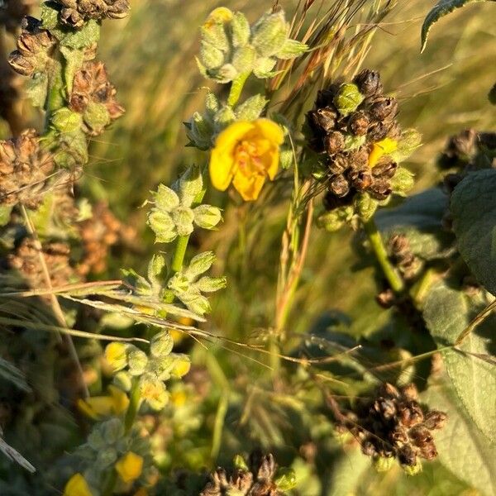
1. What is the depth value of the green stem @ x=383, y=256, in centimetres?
32.6 cm.
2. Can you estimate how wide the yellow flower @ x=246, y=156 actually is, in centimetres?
2.0 cm.
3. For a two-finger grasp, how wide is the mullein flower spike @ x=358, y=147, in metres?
0.029 m.
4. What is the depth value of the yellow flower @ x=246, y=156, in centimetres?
25.3 cm.
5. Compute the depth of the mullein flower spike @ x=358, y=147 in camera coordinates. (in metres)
0.286 m.
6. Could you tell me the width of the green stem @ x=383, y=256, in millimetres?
3 mm.
